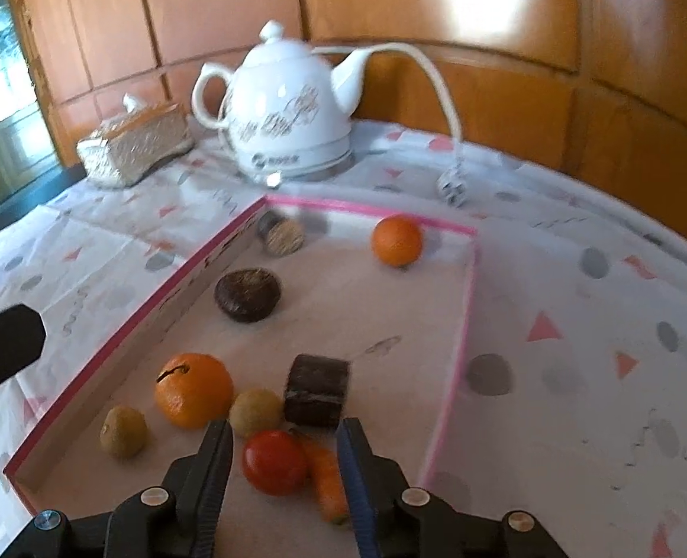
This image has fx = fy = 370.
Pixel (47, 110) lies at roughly 172.5 centimeters from the camera.
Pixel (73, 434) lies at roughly 15.5 centimeters from the camera.
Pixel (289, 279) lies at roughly 26.9 centimeters from the camera.
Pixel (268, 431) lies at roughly 14.5 centimeters from the camera.
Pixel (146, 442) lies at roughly 16.1 centimeters from the camera.
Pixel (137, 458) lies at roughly 15.3 centimeters from the camera.
